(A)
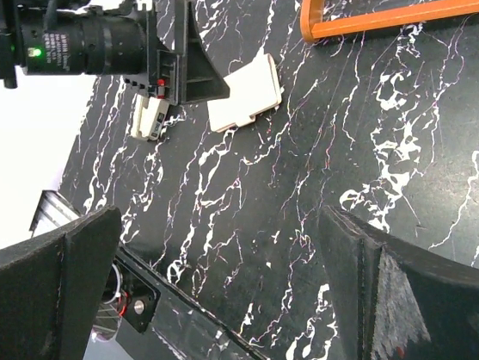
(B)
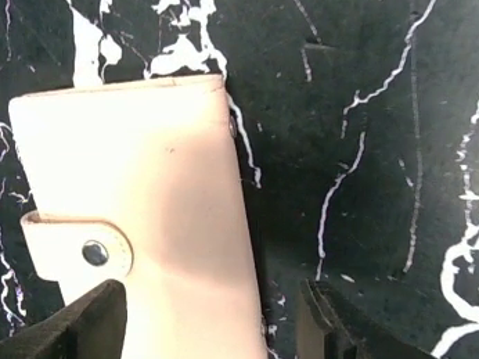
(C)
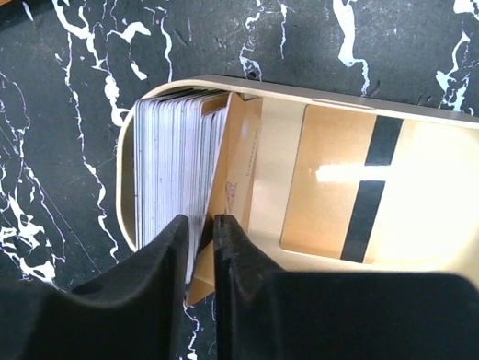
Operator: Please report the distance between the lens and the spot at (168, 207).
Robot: The distance between the lens and the spot at (168, 207) is 14.8 centimeters.
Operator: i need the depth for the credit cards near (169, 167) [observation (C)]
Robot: The depth at the credit cards near (169, 167) is 14.2 centimeters.
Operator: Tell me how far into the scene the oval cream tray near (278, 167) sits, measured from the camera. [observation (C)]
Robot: Relative to the camera, the oval cream tray near (278, 167) sits at a depth of 19.5 centimeters.
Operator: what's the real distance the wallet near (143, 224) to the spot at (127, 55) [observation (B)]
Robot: Taking depth into account, the wallet near (143, 224) and the spot at (127, 55) are 5.3 centimeters apart.
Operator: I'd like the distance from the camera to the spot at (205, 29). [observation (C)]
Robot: The spot at (205, 29) is at a depth of 18.2 centimeters.
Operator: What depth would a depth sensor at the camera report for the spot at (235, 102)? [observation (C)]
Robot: The spot at (235, 102) appears at a camera distance of 13.9 centimeters.
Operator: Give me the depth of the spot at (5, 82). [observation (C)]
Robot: The spot at (5, 82) has a depth from the camera of 20.5 centimeters.
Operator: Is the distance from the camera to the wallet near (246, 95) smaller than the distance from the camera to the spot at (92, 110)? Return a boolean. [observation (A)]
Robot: true
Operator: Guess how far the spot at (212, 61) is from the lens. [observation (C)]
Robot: The spot at (212, 61) appears at a camera distance of 18.7 centimeters.
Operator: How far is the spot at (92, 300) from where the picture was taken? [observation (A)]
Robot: The camera is separated from the spot at (92, 300) by 11.7 centimeters.
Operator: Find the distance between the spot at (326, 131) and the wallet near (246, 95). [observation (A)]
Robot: The straight-line distance between the spot at (326, 131) and the wallet near (246, 95) is 11.6 centimeters.
